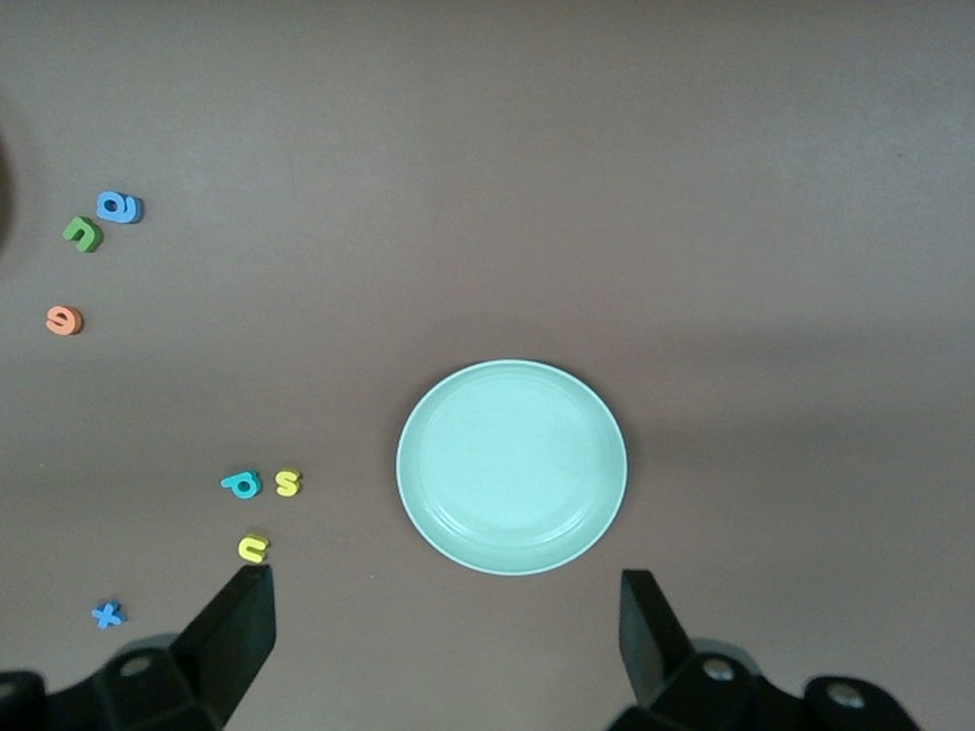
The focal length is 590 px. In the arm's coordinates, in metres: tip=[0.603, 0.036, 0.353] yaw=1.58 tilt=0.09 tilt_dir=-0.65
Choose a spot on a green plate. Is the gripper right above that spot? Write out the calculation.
Green plate: at (512, 466)
Spot straight below the gripper: (496, 364)
Offset right in the picture ≈ 0.013 m
Offset up in the picture ≈ -0.097 m
Picture right, in the arm's axes = (cos(yaw), sin(yaw)) = (cos(1.58), sin(1.58)) = (-0.009, 1.000)
Picture up, in the arm's axes = (-sin(yaw), cos(yaw)) = (-1.000, -0.009)
Move = offset right · picture right + offset up · picture up = 0.013 · (-0.009, 1.000) + (-0.097) · (-1.000, -0.009) = (0.097, 0.014) m
Target = tip + move = (0.603, 0.036) + (0.097, 0.014) = (0.700, 0.050) m
Length of the move = √(0.097² + 0.014²) = 0.098 m
Lined up (within 0.02 m)? 0.098 ≥ 0.02, so no
